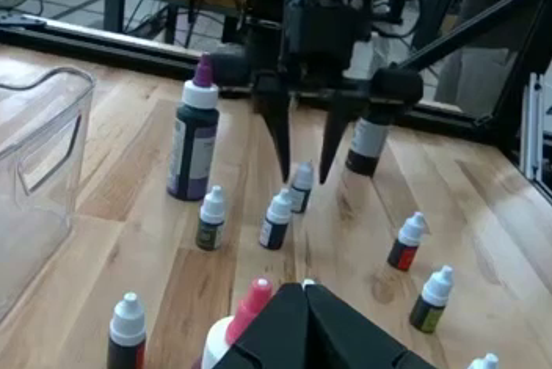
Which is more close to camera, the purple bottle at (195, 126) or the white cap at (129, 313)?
the white cap
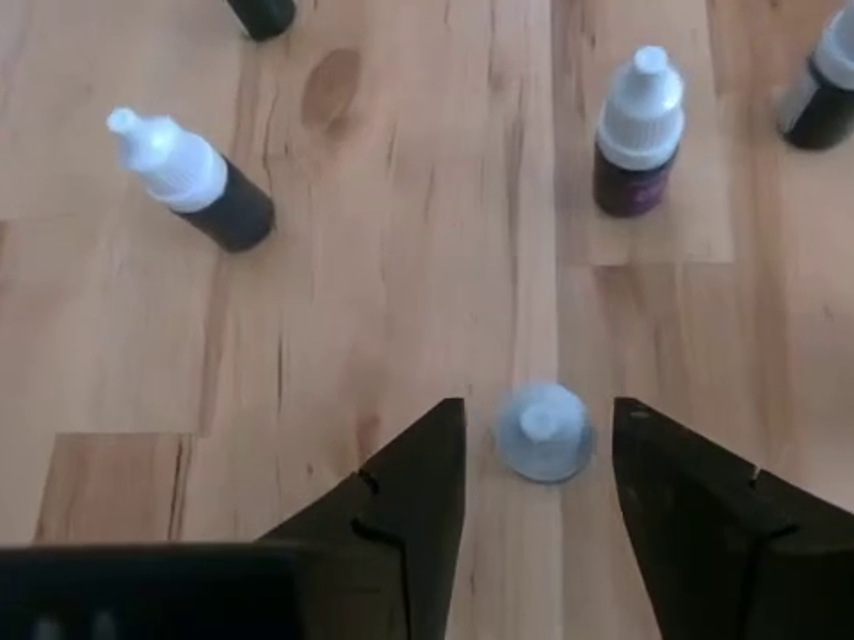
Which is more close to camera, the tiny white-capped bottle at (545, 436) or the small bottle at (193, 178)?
the tiny white-capped bottle
